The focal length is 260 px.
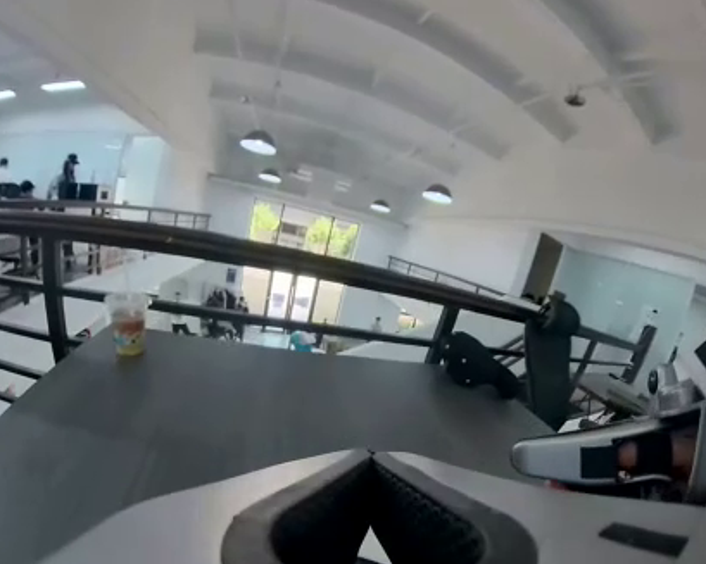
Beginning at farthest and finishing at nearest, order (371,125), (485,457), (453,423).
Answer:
(371,125) → (453,423) → (485,457)

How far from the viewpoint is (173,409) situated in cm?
37.7

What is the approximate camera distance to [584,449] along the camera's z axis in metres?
0.098

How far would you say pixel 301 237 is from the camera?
279.44 inches

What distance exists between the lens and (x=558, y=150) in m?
3.709

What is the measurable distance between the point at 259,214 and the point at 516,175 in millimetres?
6078

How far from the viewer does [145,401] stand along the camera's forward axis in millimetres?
374

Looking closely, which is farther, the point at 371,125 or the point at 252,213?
the point at 252,213

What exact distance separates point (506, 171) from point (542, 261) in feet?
6.397

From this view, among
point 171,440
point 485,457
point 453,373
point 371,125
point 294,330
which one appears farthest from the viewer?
point 371,125

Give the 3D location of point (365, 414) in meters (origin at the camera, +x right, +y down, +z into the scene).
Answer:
(0.023, 0.279, 0.504)

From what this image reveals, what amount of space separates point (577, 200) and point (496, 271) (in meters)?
1.995

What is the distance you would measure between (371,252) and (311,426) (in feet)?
23.549

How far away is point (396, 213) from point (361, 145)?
2.292 metres

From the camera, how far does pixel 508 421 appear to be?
0.570 metres

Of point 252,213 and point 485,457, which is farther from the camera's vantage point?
point 252,213

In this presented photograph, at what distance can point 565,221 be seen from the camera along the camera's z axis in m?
3.543

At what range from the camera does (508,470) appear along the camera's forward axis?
0.384 m

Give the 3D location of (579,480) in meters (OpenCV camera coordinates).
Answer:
(0.134, 0.112, 0.094)

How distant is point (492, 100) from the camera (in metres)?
3.493

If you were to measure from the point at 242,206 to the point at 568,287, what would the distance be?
8.099 meters

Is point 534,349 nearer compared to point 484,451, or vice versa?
point 484,451

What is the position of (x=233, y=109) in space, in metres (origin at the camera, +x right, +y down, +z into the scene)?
(-2.543, -3.750, 5.047)
